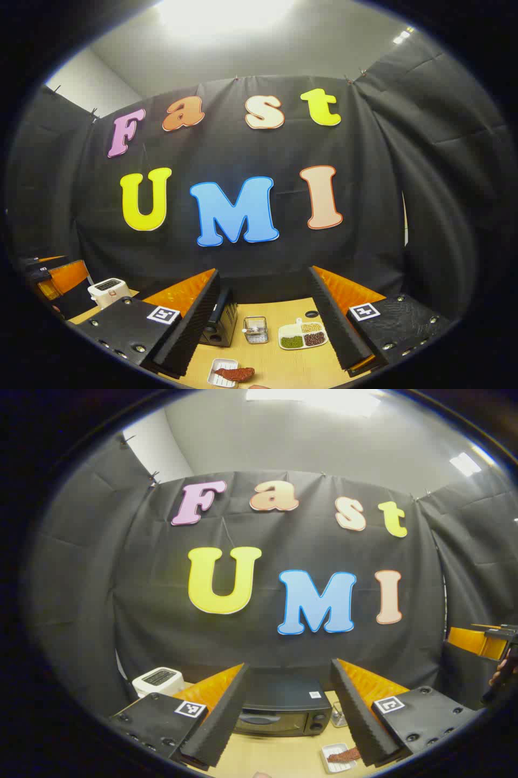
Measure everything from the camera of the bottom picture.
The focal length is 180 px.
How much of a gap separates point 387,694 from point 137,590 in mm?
1053

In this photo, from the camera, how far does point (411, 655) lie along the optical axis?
23.26 inches

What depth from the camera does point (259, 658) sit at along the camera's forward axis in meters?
0.701

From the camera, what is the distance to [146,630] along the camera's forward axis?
0.755m

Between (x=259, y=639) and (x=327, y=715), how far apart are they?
0.463m

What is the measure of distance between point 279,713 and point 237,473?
126.9 centimetres

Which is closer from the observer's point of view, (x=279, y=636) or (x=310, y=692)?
(x=310, y=692)

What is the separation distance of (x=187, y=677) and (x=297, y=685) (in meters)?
0.582

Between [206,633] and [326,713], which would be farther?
[206,633]

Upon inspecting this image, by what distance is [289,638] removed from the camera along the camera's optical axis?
2.311 feet

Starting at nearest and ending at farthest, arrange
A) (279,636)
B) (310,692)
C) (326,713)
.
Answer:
(326,713)
(310,692)
(279,636)

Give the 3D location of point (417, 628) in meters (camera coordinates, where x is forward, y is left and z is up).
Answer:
(0.601, -0.835, -0.273)

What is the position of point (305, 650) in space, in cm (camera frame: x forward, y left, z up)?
(69.0, -19.8, -33.6)

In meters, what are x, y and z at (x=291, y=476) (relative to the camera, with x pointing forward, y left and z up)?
(0.807, -0.158, 0.702)

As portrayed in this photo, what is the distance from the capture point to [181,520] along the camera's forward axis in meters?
0.843

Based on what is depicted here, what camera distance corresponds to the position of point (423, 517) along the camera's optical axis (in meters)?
0.631

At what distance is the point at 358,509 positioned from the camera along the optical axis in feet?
2.410

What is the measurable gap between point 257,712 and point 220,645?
1.383 ft

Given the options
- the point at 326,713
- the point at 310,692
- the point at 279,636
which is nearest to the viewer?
the point at 326,713

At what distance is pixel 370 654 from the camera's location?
2.124ft

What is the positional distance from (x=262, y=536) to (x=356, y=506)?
1.813ft

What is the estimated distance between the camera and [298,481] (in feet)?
2.617

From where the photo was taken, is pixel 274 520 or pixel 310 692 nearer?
pixel 310 692
